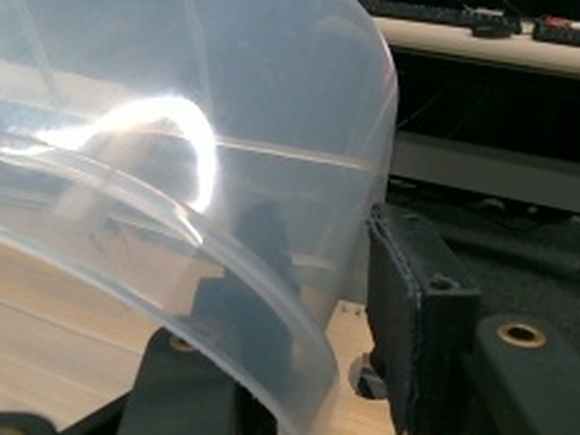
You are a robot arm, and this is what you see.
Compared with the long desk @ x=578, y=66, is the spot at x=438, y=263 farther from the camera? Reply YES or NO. NO
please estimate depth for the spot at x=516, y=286 about 1.67m
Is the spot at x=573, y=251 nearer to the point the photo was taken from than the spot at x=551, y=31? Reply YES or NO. NO
